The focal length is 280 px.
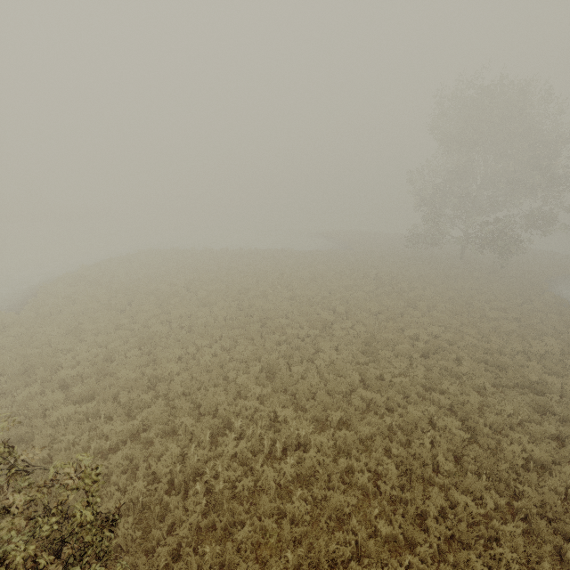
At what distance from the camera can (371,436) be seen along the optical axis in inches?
364

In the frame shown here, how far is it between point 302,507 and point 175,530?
9.86 ft

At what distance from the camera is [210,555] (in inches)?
228

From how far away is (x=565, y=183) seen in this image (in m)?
23.6

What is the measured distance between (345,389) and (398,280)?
15.1m

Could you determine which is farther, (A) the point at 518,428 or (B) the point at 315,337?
(B) the point at 315,337

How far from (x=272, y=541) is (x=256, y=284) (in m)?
16.8

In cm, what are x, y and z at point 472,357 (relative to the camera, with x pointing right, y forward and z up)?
(906, 1377, -351)

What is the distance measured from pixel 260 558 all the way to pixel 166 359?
8.09m

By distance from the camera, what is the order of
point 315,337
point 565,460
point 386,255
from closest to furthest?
point 565,460, point 315,337, point 386,255

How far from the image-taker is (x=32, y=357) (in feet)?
38.3

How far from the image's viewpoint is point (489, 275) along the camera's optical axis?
2681 cm

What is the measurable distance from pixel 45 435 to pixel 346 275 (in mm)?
21983

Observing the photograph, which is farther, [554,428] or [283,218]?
[283,218]

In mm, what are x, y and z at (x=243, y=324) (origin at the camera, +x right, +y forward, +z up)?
(-2313, 15914, -2213)

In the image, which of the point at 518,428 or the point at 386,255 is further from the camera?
the point at 386,255

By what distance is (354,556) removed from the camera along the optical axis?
20.6 feet

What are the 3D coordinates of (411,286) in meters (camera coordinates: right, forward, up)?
(10.18, 23.03, -0.11)

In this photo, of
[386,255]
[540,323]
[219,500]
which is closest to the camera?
[219,500]

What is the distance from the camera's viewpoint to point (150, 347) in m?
13.2

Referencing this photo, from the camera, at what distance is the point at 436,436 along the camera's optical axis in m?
9.11
